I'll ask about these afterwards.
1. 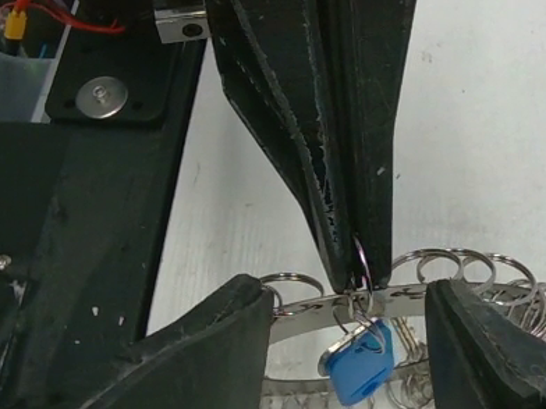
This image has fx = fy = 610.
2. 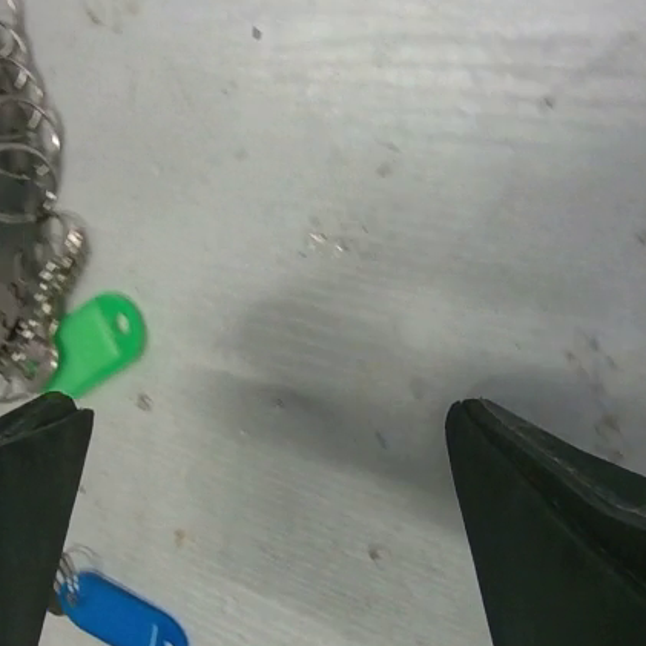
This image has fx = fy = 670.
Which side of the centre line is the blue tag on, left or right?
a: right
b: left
b
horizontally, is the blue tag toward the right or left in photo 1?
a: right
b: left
a
